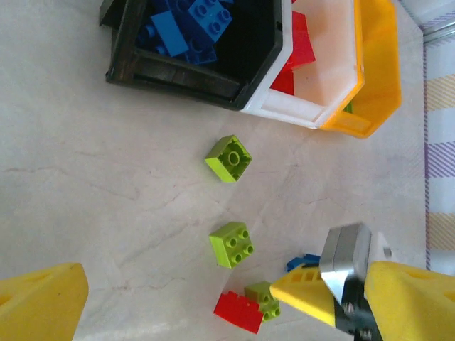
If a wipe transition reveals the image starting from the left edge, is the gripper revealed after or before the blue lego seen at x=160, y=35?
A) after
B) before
A)
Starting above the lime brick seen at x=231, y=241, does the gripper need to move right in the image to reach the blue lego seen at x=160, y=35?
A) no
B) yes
A)
